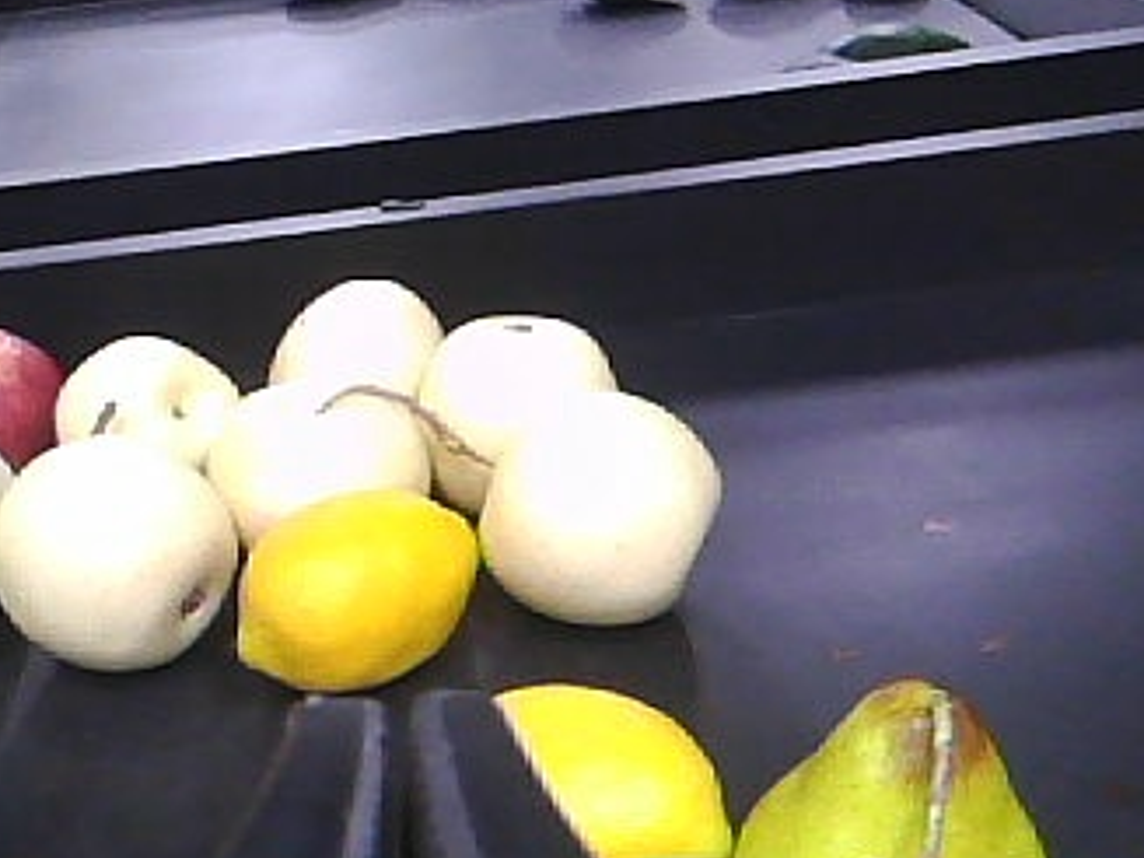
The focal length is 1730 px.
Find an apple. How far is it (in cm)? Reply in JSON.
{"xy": [117, 537], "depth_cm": 59.3}
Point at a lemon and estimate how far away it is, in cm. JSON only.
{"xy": [358, 586], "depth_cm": 57.1}
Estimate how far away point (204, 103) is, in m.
1.263
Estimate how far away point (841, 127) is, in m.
0.912
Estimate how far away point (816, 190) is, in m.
0.812
